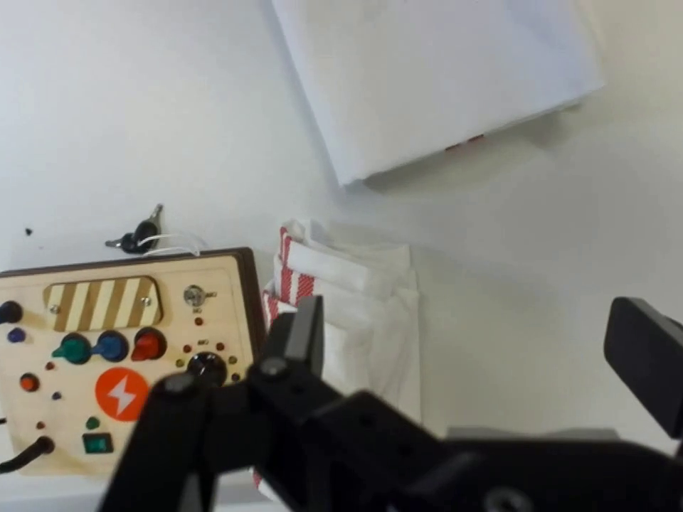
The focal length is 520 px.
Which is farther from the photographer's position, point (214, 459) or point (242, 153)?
point (242, 153)

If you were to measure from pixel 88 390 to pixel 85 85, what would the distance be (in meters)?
0.208

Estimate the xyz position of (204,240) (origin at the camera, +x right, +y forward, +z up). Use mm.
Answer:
(-94, 365, 11)

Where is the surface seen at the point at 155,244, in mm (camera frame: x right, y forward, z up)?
(-129, 370, 8)

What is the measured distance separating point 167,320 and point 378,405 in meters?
0.283

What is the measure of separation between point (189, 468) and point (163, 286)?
10.84 inches

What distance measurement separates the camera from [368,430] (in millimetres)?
88

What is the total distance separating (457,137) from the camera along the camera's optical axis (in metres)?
0.307

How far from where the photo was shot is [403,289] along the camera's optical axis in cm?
33.7

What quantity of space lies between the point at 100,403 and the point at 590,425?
33.3cm

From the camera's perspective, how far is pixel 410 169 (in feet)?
1.085

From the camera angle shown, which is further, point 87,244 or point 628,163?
point 87,244

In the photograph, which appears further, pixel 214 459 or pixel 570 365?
pixel 570 365

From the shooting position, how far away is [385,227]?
340 millimetres

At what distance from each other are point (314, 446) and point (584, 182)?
10.91 inches

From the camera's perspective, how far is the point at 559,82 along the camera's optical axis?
0.921 feet

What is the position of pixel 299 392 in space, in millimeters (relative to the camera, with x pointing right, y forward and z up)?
(-9, 107, -28)

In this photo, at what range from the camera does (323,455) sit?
9.5 centimetres

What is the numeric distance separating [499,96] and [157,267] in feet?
0.775

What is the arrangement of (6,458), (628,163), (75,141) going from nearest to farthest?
(628,163) < (75,141) < (6,458)

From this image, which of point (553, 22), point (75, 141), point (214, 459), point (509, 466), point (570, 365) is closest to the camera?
point (509, 466)

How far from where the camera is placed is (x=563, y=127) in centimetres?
30.9

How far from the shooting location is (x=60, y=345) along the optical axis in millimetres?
361
